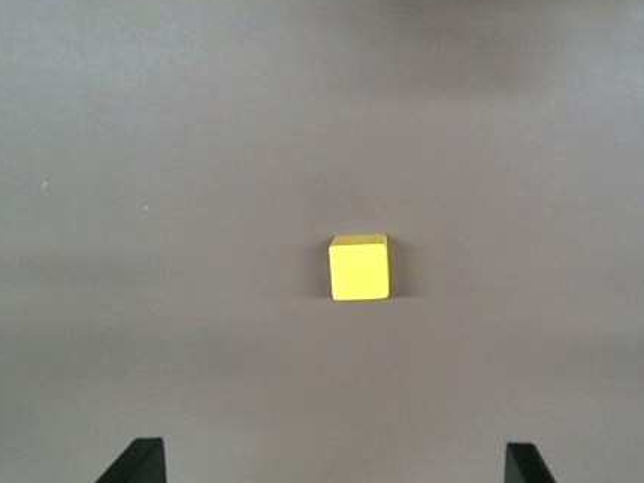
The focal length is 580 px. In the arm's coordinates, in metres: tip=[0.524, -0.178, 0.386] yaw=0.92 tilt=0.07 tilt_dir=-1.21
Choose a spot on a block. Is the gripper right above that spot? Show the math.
Block: at (359, 269)
Spot straight below the gripper: (377, 243)
Offset right in the picture ≈ -0.016 m
Offset up in the picture ≈ -0.022 m
Picture right, in the arm's axes = (cos(yaw), sin(yaw)) = (cos(0.92), sin(0.92)) = (0.606, 0.796)
Picture up, in the arm's axes = (-sin(yaw), cos(yaw)) = (-0.796, 0.606)
Move = offset right × picture right + offset up × picture up = -0.016 × (0.606, 0.796) + (-0.022) × (-0.796, 0.606) = (0.008, -0.026) m
New position = tip + move = (0.524, -0.178) + (0.008, -0.026) = (0.532, -0.204) m
Length of the move = √(0.008² + (-0.026)²) = 0.027 m
Lined up (within 0.02 m)? 0.027 ≥ 0.02, so no
